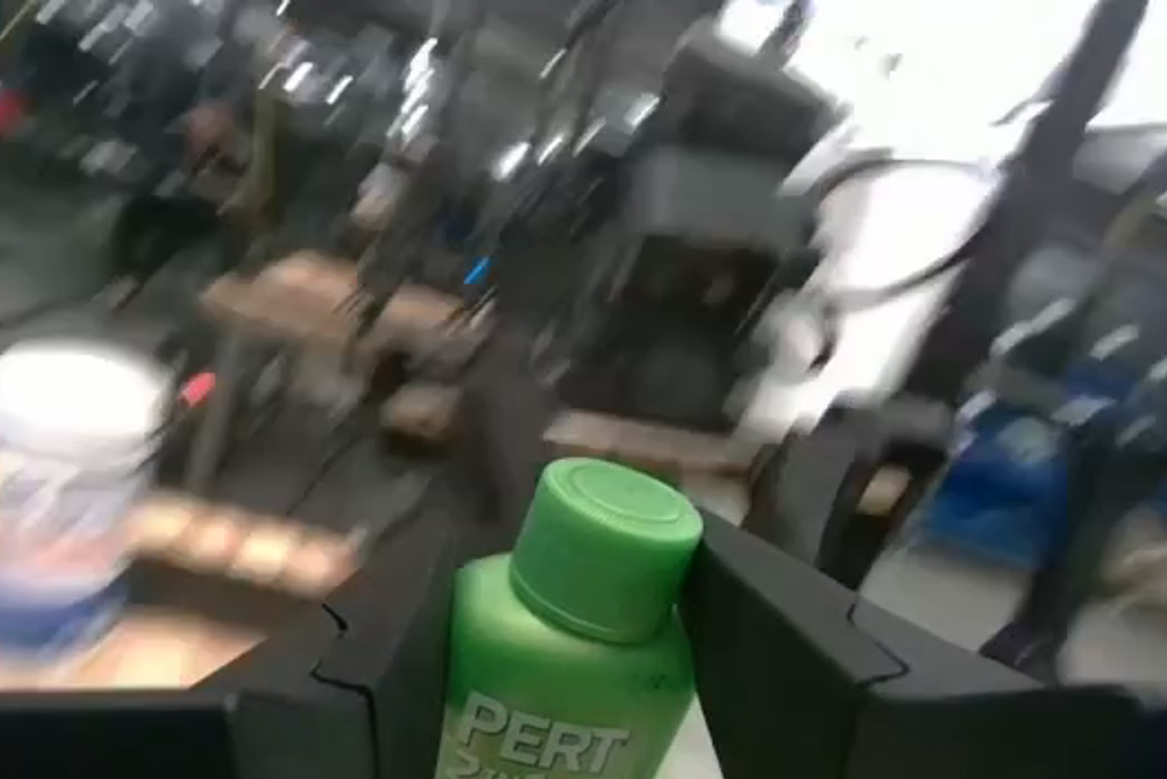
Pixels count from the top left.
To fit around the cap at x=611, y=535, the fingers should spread 2 cm.
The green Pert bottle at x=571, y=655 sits 9 cm from the camera.
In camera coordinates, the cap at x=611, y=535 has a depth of 9 cm.
